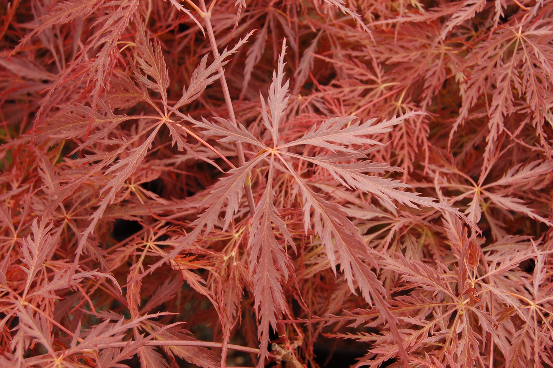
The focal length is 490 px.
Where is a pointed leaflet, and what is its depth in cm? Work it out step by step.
Position in the image: (349, 255)
Edges: (296, 176), (407, 367)
Apparent size = √((407 − 296)² + (367 − 176)²) = 221 px
Actual size ≈ 7.3 cm
Depth = focal length × actual size ÷ apparent size = 490 × 7.3 ÷ 221 = 16.2 cm
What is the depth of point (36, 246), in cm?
18.8
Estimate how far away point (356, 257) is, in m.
0.16
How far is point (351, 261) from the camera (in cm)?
16.3
